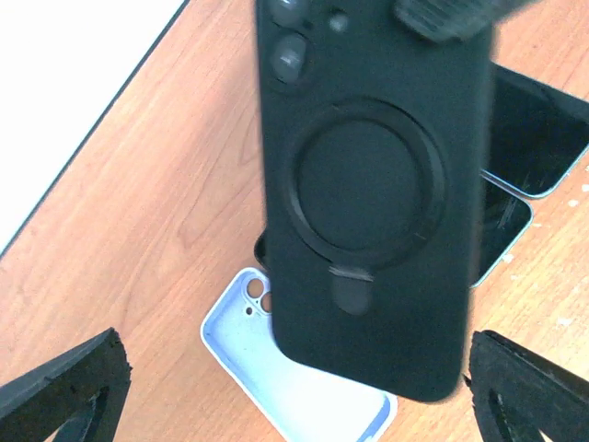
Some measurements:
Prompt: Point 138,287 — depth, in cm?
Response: 34.2 cm.

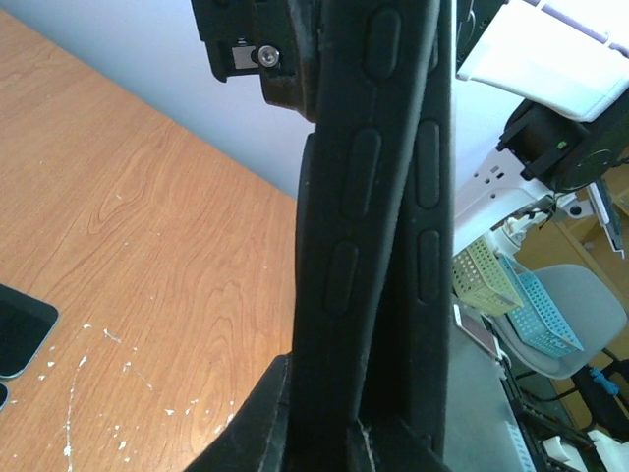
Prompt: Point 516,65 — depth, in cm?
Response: 26.8 cm.

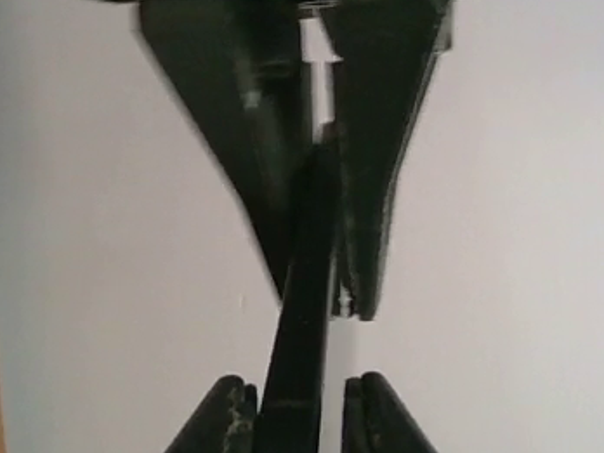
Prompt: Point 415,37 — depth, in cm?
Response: 11.9 cm.

